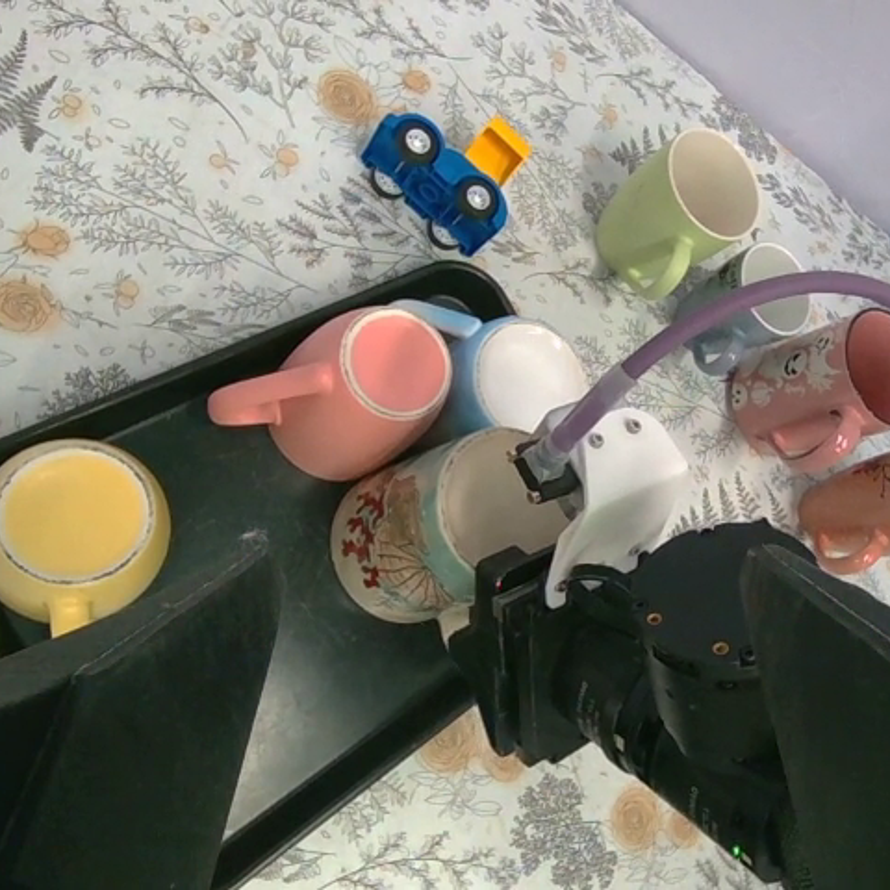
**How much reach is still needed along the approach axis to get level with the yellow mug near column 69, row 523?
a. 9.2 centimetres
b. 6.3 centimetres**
a

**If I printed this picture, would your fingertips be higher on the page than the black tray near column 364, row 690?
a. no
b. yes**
b

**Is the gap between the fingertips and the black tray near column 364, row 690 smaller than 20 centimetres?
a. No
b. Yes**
a

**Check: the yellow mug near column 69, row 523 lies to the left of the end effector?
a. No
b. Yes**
b

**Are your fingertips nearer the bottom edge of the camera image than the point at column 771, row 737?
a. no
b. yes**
a

